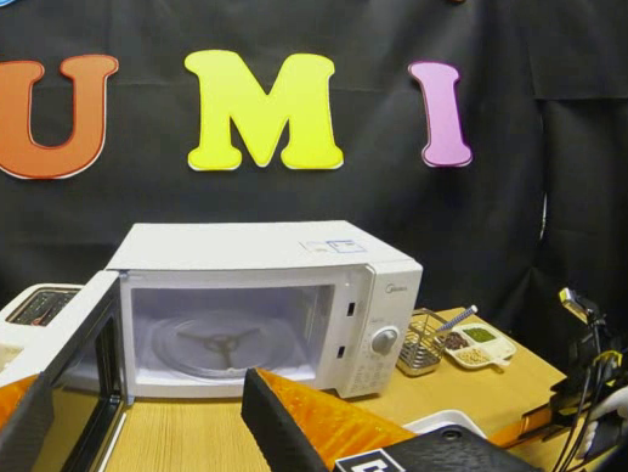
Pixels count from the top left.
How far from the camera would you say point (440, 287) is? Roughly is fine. 101 centimetres
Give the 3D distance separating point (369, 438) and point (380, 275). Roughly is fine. 38 centimetres
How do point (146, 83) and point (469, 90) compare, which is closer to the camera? point (146, 83)
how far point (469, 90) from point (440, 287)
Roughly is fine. 57 centimetres
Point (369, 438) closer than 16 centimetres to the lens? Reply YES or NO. YES
